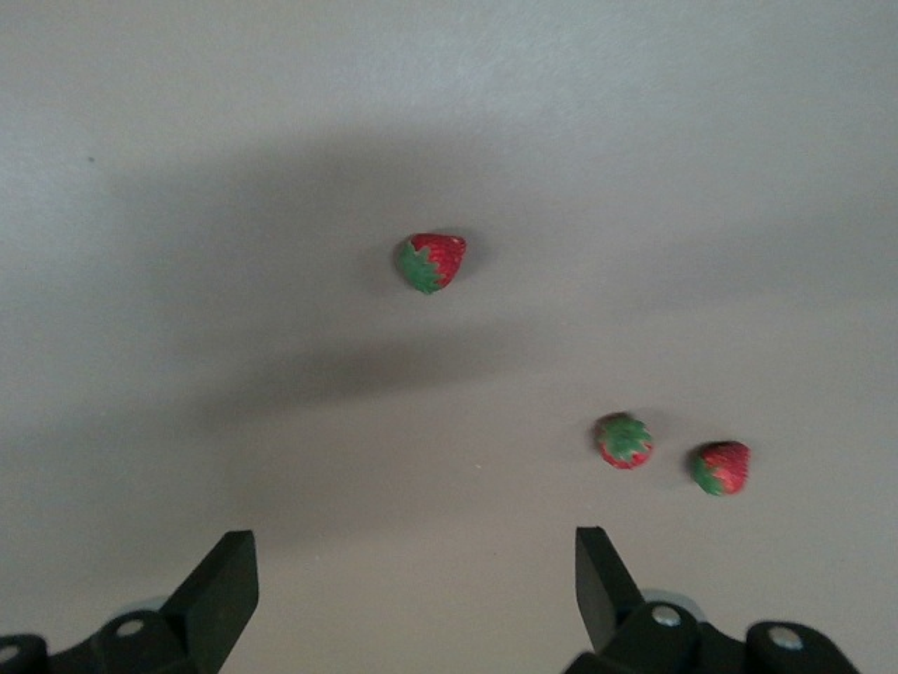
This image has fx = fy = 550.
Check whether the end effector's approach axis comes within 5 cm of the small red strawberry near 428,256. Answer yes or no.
No
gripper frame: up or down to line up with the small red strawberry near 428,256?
Up
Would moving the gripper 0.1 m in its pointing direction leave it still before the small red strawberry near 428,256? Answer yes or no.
Yes
